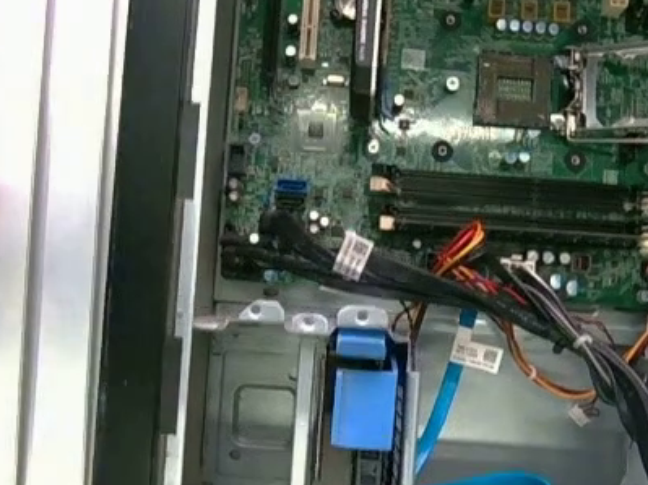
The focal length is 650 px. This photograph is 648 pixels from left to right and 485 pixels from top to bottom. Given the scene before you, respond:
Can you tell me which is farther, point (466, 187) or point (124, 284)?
point (466, 187)

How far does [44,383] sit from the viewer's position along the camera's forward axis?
37.8cm

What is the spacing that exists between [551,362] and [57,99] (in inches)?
12.94

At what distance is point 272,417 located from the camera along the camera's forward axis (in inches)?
14.45

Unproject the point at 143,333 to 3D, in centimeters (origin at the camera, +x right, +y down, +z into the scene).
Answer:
(-5.6, 2.9, 20.2)

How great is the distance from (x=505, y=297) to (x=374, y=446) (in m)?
0.12

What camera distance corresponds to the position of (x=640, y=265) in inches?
13.99

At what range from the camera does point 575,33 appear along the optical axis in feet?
1.21

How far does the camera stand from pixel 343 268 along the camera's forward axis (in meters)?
0.29

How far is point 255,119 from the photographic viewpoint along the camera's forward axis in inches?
14.52

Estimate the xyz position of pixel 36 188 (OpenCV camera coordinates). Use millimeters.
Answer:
(-171, -31, 389)

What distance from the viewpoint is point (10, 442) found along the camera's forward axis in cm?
37.5

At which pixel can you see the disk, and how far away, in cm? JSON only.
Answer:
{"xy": [364, 388], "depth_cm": 21.6}

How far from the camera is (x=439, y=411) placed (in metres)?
0.31

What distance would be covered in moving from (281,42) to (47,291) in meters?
0.20

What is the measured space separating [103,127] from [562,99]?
0.878 ft

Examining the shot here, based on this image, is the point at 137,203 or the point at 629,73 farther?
the point at 629,73

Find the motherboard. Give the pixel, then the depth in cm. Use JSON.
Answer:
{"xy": [475, 72], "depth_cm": 37.0}

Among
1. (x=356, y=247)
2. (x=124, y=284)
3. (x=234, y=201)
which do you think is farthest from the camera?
(x=234, y=201)
